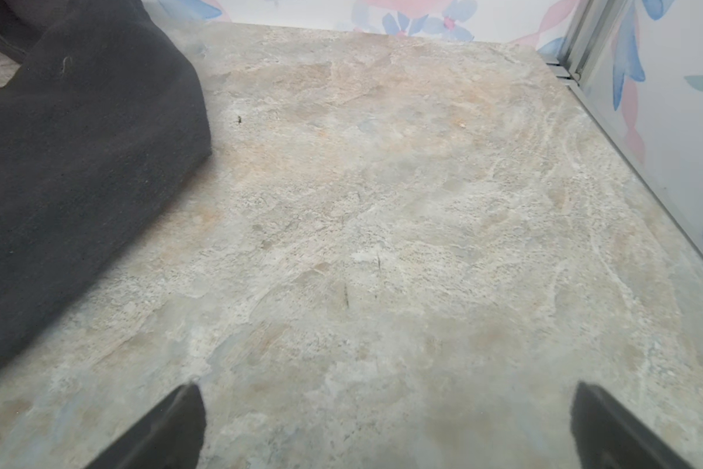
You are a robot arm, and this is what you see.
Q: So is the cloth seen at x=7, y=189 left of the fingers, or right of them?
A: left
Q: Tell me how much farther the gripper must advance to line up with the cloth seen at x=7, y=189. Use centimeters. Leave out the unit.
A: 13
